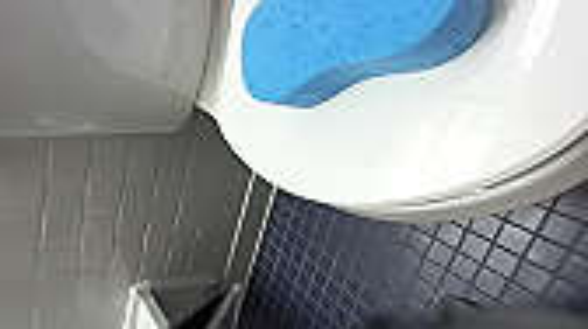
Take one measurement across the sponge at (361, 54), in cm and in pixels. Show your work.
Real size ≈ 20.8 cm
Edges: (243, 54), (456, 54)
Apparent size = 456 - 243 = 213 px
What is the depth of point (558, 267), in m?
0.538
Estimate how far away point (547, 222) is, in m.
0.549
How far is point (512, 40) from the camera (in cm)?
22.7
